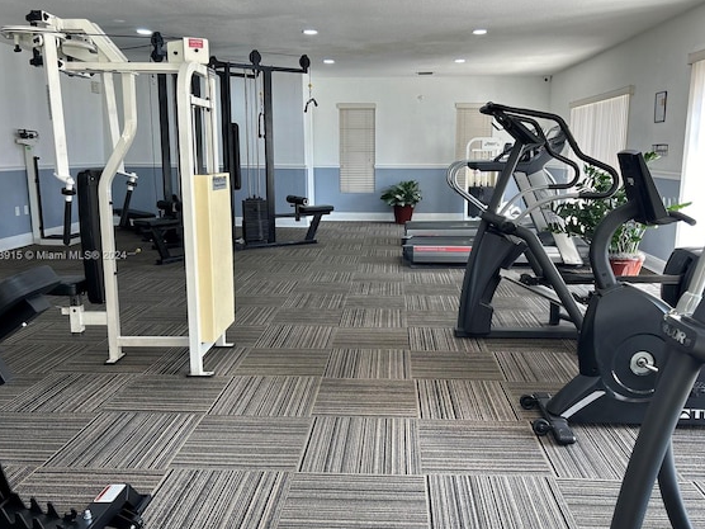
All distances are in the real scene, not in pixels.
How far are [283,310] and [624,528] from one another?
10.7 feet

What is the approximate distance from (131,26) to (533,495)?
5967mm

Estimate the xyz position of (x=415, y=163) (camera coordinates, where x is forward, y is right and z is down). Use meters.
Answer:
(9.82, 1.11, -1.79)

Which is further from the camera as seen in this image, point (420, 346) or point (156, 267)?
point (156, 267)

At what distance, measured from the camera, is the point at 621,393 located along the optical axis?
7.75ft

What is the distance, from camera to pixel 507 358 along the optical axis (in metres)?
3.32

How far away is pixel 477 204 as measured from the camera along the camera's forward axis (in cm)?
383

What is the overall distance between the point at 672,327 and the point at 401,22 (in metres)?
4.96

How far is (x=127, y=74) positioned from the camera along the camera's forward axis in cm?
299

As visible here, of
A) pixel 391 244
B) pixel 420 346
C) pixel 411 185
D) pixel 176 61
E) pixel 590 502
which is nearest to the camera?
pixel 590 502

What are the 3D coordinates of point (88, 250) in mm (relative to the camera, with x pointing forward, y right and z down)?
(2965, -1381, -74)

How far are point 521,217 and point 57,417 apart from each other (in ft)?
8.90

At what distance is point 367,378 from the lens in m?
3.05

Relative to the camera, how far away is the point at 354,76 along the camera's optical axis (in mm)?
9426

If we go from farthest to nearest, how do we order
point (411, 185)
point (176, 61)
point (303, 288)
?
point (411, 185) → point (303, 288) → point (176, 61)

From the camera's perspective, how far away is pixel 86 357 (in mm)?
3405

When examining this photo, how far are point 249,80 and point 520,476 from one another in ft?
24.7

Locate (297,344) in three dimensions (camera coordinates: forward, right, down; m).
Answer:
(3.61, -0.35, 0.51)

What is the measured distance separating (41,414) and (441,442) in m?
1.86

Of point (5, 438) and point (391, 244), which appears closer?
point (5, 438)

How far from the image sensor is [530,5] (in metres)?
4.82

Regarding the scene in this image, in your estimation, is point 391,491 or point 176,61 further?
point 176,61

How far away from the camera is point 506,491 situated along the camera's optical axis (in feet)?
6.64
